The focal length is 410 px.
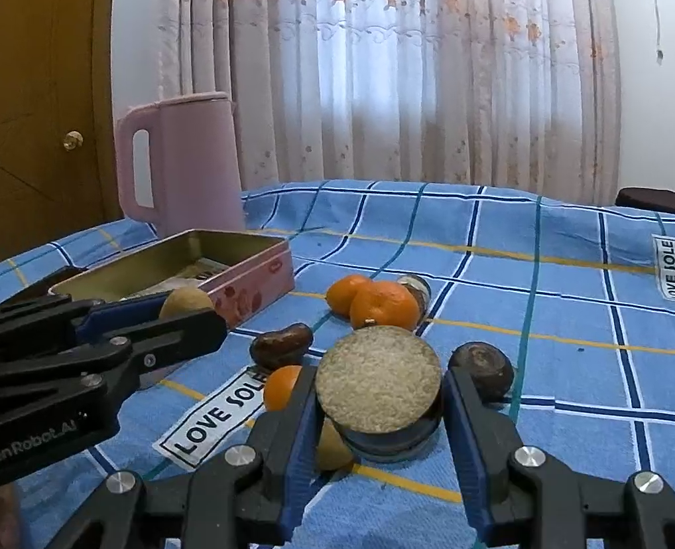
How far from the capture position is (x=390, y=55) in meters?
1.257

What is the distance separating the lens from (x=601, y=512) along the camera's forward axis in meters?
0.057

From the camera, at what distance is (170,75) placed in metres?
0.951

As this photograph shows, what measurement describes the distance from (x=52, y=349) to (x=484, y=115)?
1.647m

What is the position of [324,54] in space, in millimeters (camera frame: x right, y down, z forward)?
(-56, -704, 1172)

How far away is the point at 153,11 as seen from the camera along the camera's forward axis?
0.888 meters

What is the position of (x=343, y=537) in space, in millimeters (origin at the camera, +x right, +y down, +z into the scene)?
(0, 106, 141)

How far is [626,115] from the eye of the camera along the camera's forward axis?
6.260ft

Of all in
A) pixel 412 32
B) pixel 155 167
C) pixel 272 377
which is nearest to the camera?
pixel 272 377

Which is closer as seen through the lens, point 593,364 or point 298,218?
point 593,364

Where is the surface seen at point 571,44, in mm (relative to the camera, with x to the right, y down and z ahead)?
(1190, -1212, 1616)

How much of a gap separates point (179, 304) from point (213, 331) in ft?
0.066

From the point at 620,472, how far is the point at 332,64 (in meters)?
1.326

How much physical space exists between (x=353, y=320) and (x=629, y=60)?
2662 mm

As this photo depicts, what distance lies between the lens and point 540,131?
1.697m

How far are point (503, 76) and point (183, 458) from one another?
178.6 cm

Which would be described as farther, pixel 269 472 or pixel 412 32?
pixel 412 32

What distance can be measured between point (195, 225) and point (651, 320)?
0.552 metres

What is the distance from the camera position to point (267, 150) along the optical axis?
1.176 m

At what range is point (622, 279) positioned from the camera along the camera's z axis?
1.109 ft

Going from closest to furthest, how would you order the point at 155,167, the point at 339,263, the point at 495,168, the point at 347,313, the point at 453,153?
the point at 347,313 < the point at 339,263 < the point at 155,167 < the point at 453,153 < the point at 495,168

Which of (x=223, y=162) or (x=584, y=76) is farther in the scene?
(x=584, y=76)

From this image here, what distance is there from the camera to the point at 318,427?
0.108 meters
